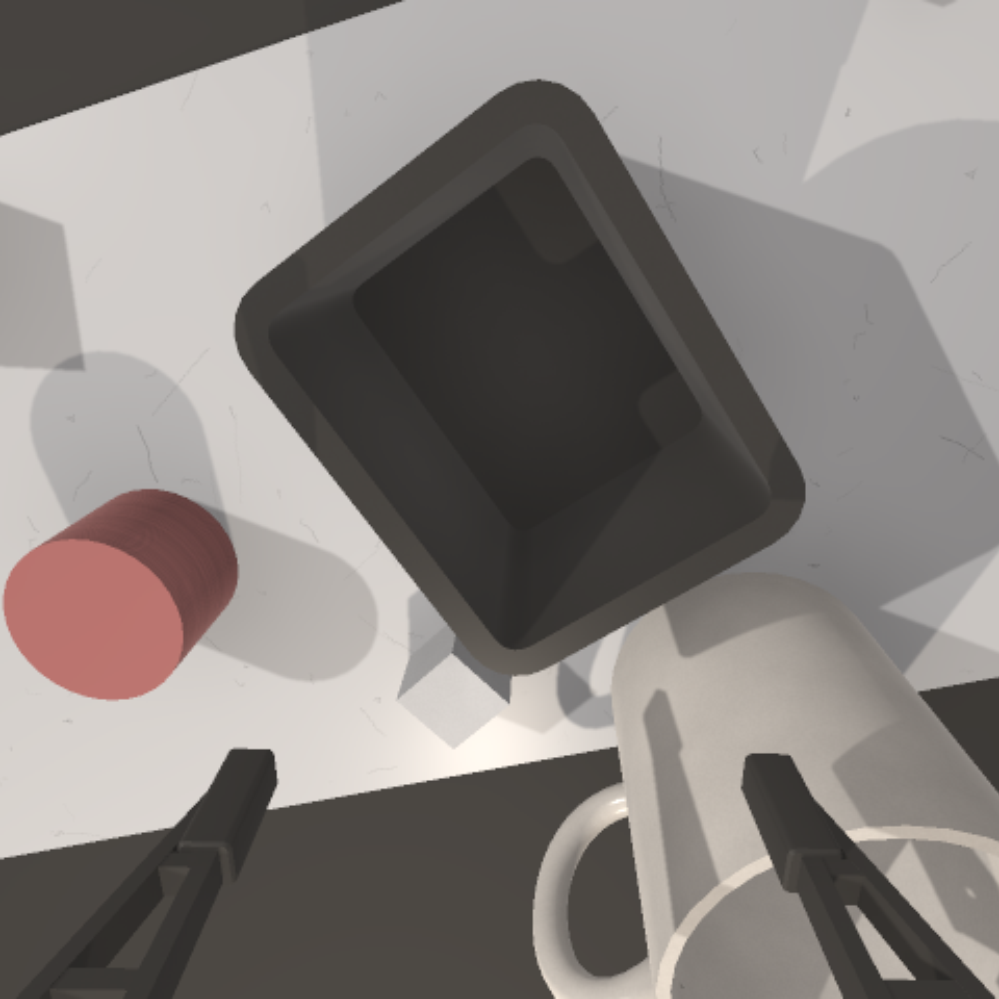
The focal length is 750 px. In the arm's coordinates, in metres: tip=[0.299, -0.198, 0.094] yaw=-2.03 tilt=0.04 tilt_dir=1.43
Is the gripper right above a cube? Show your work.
Cube: at (452, 689)
Spot straight below the gripper: (515, 658)
Offset right in the picture ≈ -0.020 m
Offset up in the picture ≈ -0.041 m
Picture right, in the arm's axes = (cos(yaw), sin(yaw)) = (cos(-2.03), sin(-2.03)) = (-0.443, -0.896)
Picture up, in the arm's axes = (-sin(yaw), cos(yaw)) = (0.896, -0.443)
Move = offset right × picture right + offset up × picture up = -0.020 × (-0.443, -0.896) + (-0.041) × (0.896, -0.443) = (-0.028, 0.036) m
Goal = tip + move = (0.299, -0.198) + (-0.028, 0.036) = (0.271, -0.162) m
Distance to move = √((-0.028)² + 0.036²) = 0.046 m
Lined up (within 0.02 m)? 0.046 ≥ 0.02, so no
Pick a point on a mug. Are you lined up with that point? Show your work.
Mug: at (854, 758)
Spot straight below the gripper: (515, 658)
Offset right in the picture ≈ 0.070 m
Offset up in the picture ≈ -0.011 m
Picture right, in the arm's axes = (cos(yaw), sin(yaw)) = (cos(-2.03), sin(-2.03)) = (-0.443, -0.896)
Picture up, in the arm's axes = (-sin(yaw), cos(yaw)) = (0.896, -0.443)
Move = offset right × picture right + offset up × picture up = 0.070 × (-0.443, -0.896) + (-0.011) × (0.896, -0.443) = (-0.041, -0.058) m
Goal = tip + move = (0.299, -0.198) + (-0.041, -0.058) = (0.258, -0.256) m
Distance to move = √((-0.041)² + (-0.058)²) = 0.071 m
Lined up (within 0.02 m)? 0.071 ≥ 0.02, so no
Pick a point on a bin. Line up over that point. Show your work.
Bin: at (523, 386)
Spot straight below the gripper: (515, 658)
Offset right in the picture ≈ 0.000 m
Offset up in the picture ≈ 0.048 m
Picture right, in the arm's axes = (cos(yaw), sin(yaw)) = (cos(-2.03), sin(-2.03)) = (-0.443, -0.896)
Picture up, in the arm's axes = (-sin(yaw), cos(yaw)) = (0.896, -0.443)
Move = offset right × picture right + offset up × picture up = 0.000 × (-0.443, -0.896) + 0.048 × (0.896, -0.443) = (0.043, -0.021) m
Goal = tip + move = (0.299, -0.198) + (0.043, -0.021) = (0.342, -0.219) m
Distance to move = √(0.043² + (-0.021)²) = 0.048 m
Lined up before the move (within 0.02 m)? 0.048 ≥ 0.02, so no
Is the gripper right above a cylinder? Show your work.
Cylinder: at (121, 594)
Spot straight below the gripper: (515, 658)
Offset right in the picture ≈ -0.108 m
Offset up in the picture ≈ -0.003 m
Picture right, in the arm's axes = (cos(yaw), sin(yaw)) = (cos(-2.03), sin(-2.03)) = (-0.443, -0.896)
Picture up, in the arm's axes = (-sin(yaw), cos(yaw)) = (0.896, -0.443)
Move = offset right × picture right + offset up × picture up = -0.108 × (-0.443, -0.896) + (-0.003) × (0.896, -0.443) = (0.045, 0.098) m
Goal = tip + move = (0.299, -0.198) + (0.045, 0.098) = (0.344, -0.100) m
Distance to move = √(0.045² + 0.098²) = 0.108 m
Lined up (within 0.02 m)? 0.108 ≥ 0.02, so no
